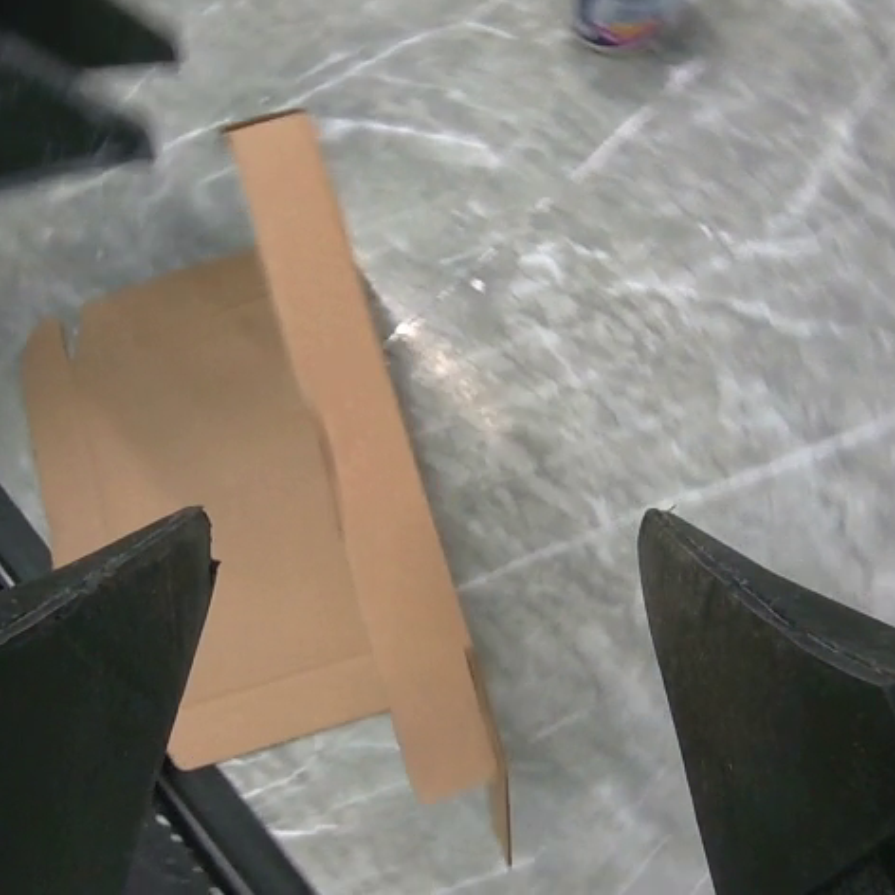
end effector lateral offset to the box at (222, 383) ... left by 11 centimeters
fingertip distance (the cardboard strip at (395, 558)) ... 8 centimeters
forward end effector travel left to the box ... 19 centimeters
